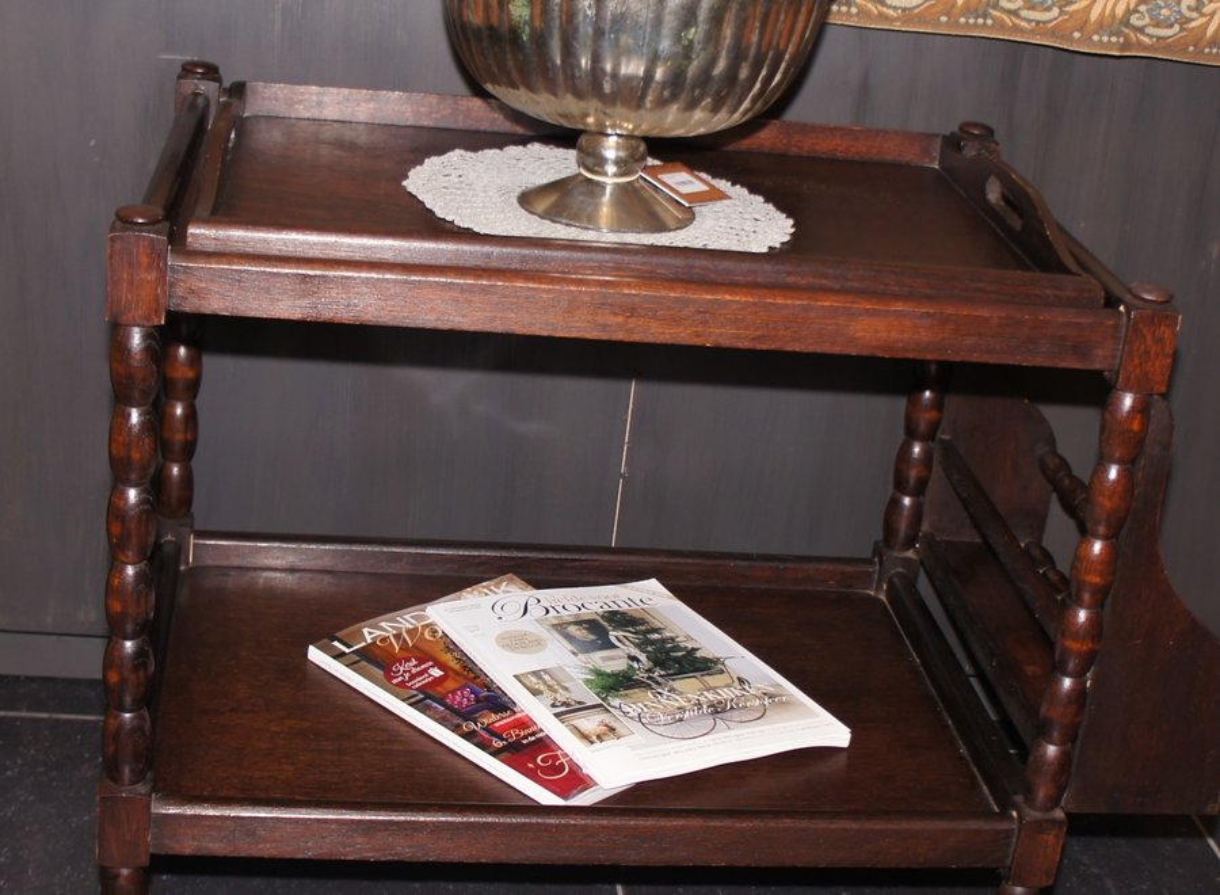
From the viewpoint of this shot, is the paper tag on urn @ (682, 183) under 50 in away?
no
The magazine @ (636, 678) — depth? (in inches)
~72.4 in
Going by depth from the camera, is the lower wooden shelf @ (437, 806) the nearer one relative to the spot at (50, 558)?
yes
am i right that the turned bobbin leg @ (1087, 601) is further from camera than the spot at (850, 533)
no
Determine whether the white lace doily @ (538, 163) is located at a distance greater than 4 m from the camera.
no
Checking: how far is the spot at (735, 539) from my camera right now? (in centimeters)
~215.1 cm
